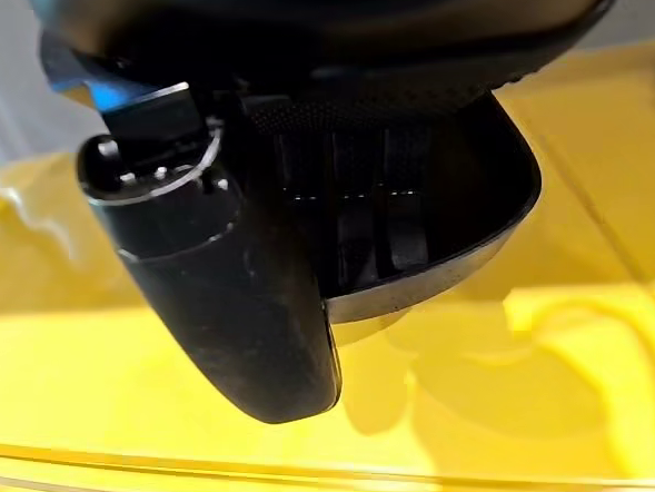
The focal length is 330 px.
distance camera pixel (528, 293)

0.170m

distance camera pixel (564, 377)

0.142m

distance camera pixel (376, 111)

0.067m

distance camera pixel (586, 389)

0.138m

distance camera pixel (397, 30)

0.050m

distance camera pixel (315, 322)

0.077m

